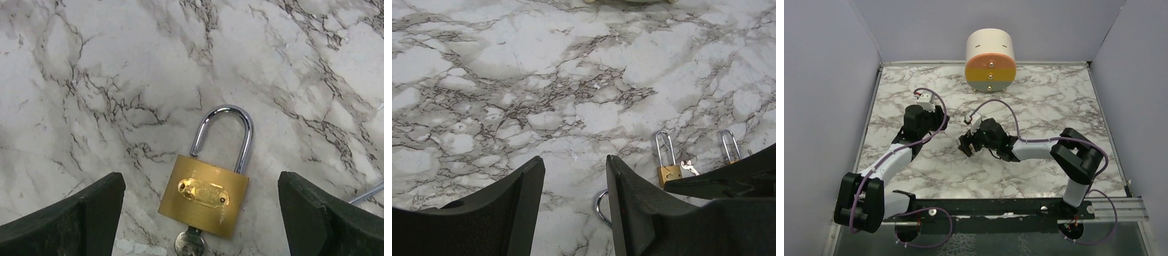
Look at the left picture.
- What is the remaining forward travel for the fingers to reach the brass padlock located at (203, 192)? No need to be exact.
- approximately 1cm
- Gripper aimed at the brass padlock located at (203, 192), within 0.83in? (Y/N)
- N
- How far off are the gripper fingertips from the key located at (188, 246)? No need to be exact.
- approximately 6cm
